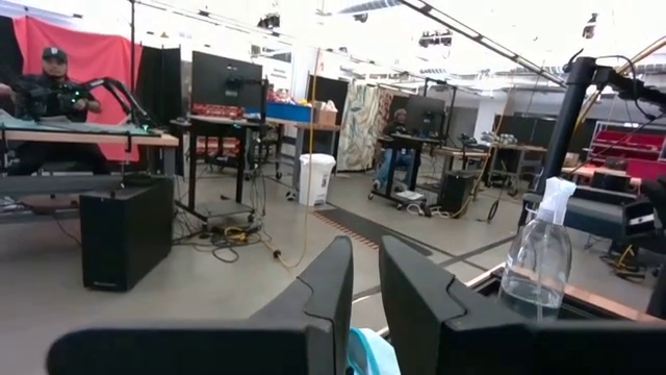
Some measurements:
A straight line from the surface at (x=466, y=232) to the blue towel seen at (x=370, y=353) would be 3.91m long.
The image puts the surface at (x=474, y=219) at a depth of 4.47m.
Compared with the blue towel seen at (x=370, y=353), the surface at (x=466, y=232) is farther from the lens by 3.60m.
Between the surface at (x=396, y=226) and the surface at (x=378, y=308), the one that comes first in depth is the surface at (x=378, y=308).
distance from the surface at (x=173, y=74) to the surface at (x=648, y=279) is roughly 5.20m
